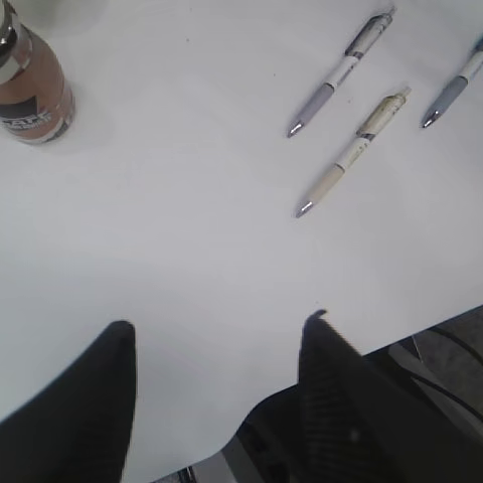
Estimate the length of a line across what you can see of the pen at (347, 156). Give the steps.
Actual size ≈ 15.0 cm
Edges: (296, 217), (405, 87)
Apparent size = √((405 - 296)² + (217 - 87)²) = 170 px
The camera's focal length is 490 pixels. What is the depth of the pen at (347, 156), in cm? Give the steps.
Distance = focal length · actual size / apparent size = 490 · 15.0 / 170 = 43.2 cm
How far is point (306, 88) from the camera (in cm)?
42.0
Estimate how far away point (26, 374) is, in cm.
37.5
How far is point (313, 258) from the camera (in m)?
0.409
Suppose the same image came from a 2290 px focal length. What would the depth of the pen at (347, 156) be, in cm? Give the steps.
Distance = focal length · actual size / apparent size = 2290 · 15.0 / 170 = 202.1 cm
